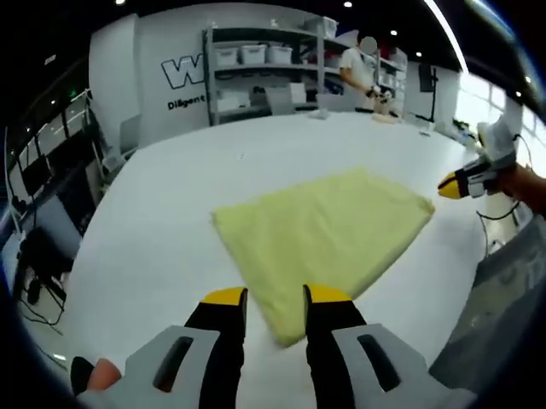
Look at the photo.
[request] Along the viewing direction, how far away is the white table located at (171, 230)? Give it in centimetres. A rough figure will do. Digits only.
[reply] 27
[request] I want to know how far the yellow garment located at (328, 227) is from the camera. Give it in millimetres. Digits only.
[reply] 259
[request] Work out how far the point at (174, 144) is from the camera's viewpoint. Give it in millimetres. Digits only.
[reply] 711
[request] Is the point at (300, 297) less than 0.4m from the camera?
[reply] Yes
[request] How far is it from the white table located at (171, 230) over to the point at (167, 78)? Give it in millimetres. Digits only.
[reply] 2575
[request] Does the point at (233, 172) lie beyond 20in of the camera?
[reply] No
